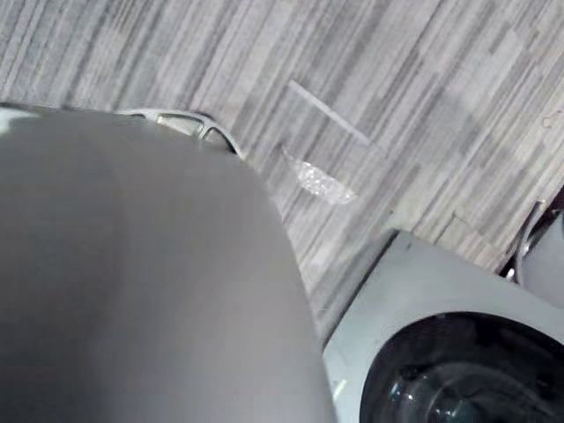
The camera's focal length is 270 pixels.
**Question:** Let me know the depth of point (253, 342). Answer in a sentence.
**Answer:** From where the picture was taken, point (253, 342) is about 8.7 cm away.

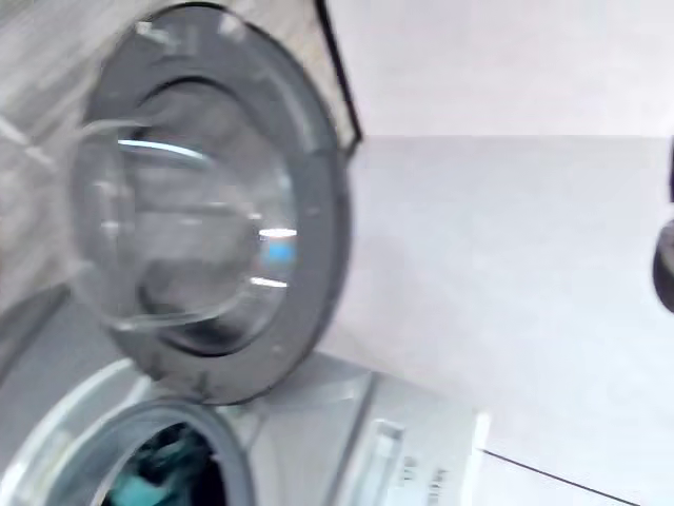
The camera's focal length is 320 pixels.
**Question:** Let me know the depth of point (574, 163). Answer in a sentence.
**Answer:** From where the picture was taken, point (574, 163) is about 104.4 cm away.

